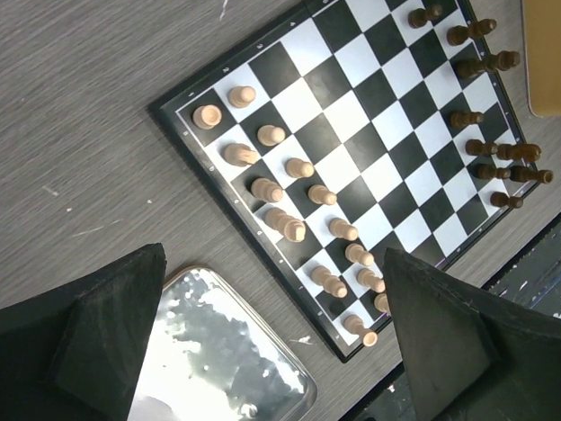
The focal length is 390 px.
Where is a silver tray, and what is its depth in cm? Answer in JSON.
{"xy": [225, 373], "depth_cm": 33.7}
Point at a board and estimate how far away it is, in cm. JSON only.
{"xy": [350, 72], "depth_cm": 31.6}
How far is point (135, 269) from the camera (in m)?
0.118
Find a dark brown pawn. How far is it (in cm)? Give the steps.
Position in the image: (421, 15)
Edges: (408, 22), (441, 9)
Size in pixels = √((441 - 408)² + (22 - 9)²) = 35 px
Real size ≈ 2.9 cm
Distance from the camera = focal length × real size / size in pixels = 390 × 2.9 / 35 = 32.3 cm
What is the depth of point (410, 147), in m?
0.346
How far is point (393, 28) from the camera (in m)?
0.323
